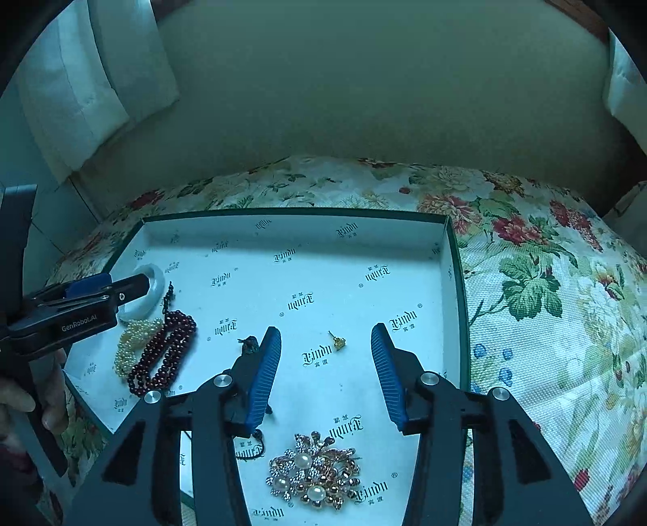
> Judging by depth only, is the point at x=373, y=305 nearer to the viewer than the point at x=286, y=482? Write 1 for yes and 0 for no.
0
> i need the depth for the point at x=398, y=234
Give it in cm. Use a full sentence.
From the viewpoint of this photo, the point at x=398, y=234 is 18cm away.
> Order the point at x=152, y=246 and the point at x=210, y=333 by distance to the camera: which is closest? Use a full sentence.
Comparing the point at x=152, y=246 with the point at x=210, y=333, the nearer to the camera is the point at x=210, y=333.
> Camera-to-point at x=276, y=257 range in cm? Use a full sentence.
The point at x=276, y=257 appears at a camera distance of 21cm.
> What distance separates the point at x=270, y=210 from the camera in cm? Use a full sentence.
In camera coordinates, the point at x=270, y=210 has a depth of 20cm.
